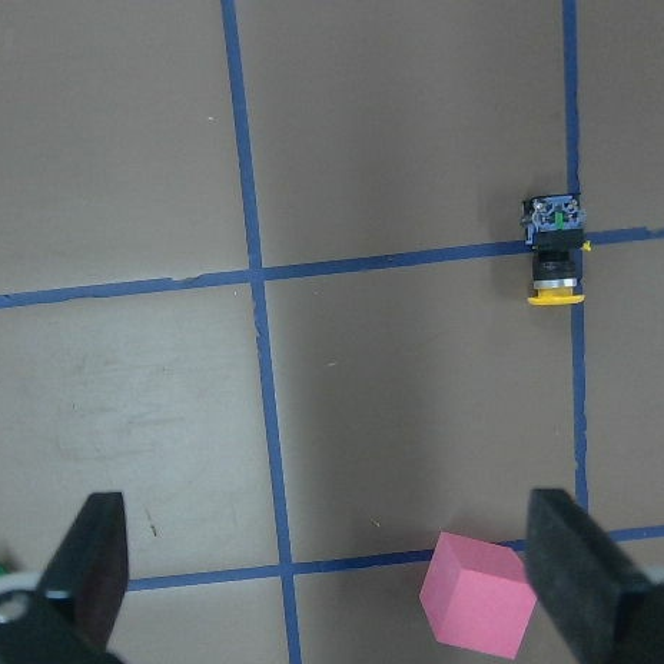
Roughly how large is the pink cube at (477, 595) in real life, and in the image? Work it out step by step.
Actual size ~ 8.1 cm
Endpoints: (424, 581), (531, 610)
Apparent size = sqrt((531 - 424)**2 + (610 - 581)**2) = 111 px
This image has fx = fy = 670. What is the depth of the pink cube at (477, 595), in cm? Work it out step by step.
Distance = focal length * actual size / apparent size = 670 * 8.1 / 111 = 48.9 cm
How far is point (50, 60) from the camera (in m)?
0.47
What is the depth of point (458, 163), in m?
0.49
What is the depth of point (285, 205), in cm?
49.0
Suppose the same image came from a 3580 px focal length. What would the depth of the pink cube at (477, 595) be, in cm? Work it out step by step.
Distance = focal length * actual size / apparent size = 3580 * 8.1 / 111 = 261.2 cm
